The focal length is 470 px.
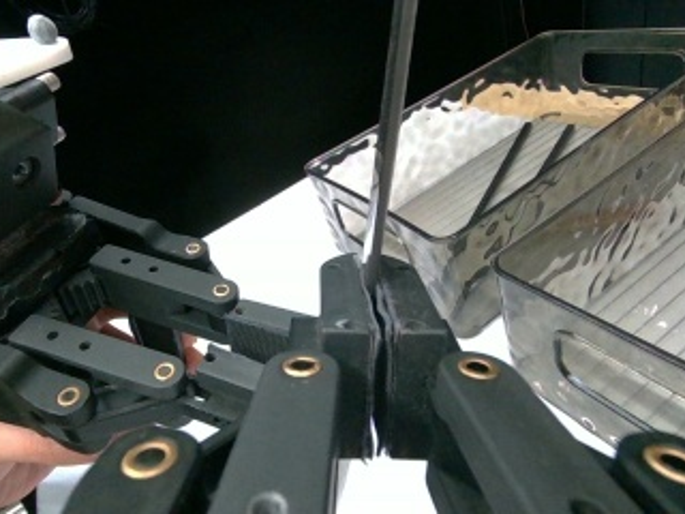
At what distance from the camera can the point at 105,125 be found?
83.9 centimetres

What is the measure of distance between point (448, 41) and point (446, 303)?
117.5 centimetres

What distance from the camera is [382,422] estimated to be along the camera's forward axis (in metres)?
0.08

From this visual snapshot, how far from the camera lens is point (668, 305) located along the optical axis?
0.829 feet

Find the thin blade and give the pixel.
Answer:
[392,129]

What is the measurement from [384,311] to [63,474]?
0.30 meters

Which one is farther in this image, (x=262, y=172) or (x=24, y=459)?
(x=262, y=172)

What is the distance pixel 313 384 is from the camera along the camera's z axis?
0.06 metres

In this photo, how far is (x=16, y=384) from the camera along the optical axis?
108 millimetres

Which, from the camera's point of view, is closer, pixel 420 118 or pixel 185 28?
pixel 420 118

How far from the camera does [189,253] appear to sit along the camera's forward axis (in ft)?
0.50

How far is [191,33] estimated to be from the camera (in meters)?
0.88

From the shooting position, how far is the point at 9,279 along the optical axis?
12.7 cm

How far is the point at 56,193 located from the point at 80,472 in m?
0.22

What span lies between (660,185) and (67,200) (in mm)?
286

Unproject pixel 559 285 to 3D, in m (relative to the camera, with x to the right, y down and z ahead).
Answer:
(0.111, 0.015, 0.244)

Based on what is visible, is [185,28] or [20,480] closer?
[20,480]

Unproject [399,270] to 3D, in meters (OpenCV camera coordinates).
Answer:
(0.011, 0.003, 0.096)
